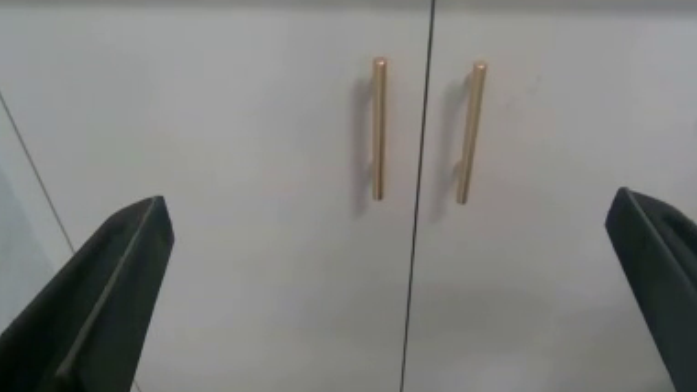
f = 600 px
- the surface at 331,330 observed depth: 753 mm
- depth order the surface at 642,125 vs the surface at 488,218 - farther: the surface at 488,218
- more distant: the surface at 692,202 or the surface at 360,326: the surface at 360,326
